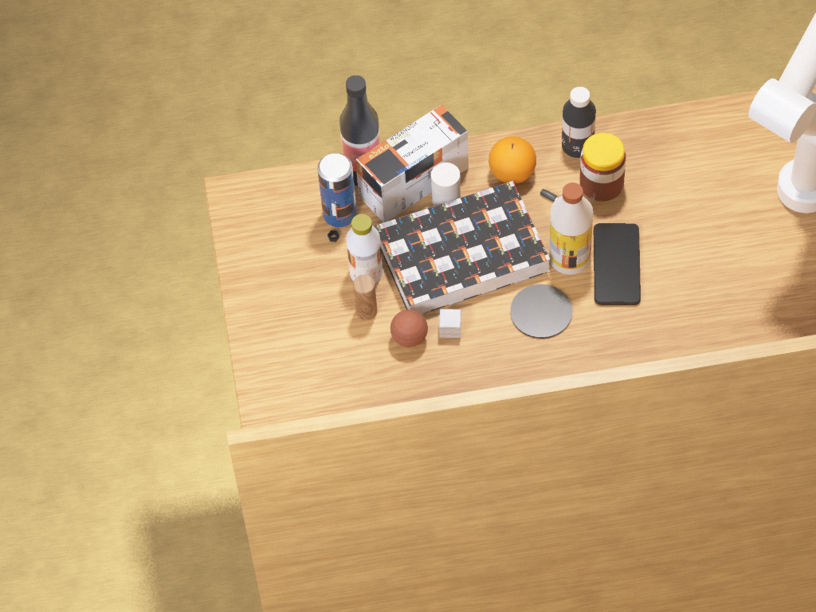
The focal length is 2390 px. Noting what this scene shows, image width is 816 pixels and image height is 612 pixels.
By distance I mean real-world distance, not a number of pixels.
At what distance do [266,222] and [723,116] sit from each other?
74.6 centimetres

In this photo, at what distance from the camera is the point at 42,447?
4403mm

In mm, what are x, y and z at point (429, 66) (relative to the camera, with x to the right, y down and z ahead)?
(44, -485, 4831)

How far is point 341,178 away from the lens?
3604mm

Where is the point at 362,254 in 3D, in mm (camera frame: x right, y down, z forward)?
(-69, -77, 3583)

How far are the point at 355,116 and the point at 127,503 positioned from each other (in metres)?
1.06

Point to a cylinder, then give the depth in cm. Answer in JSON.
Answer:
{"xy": [365, 297], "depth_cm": 356.8}

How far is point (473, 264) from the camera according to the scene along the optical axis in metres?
3.63

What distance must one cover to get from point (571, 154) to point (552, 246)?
0.21m

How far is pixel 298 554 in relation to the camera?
3355 millimetres

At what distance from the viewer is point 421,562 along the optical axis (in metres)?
3.44

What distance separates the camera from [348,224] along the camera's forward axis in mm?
3710

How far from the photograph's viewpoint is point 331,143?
15.550ft

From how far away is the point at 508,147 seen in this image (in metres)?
3.70

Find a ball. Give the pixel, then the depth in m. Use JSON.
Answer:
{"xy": [409, 328], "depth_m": 3.554}

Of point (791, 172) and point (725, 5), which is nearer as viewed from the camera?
point (791, 172)

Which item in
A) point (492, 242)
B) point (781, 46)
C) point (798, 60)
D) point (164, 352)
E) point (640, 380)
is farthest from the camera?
point (781, 46)

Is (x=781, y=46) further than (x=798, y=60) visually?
Yes

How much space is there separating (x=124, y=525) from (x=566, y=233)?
3.856ft
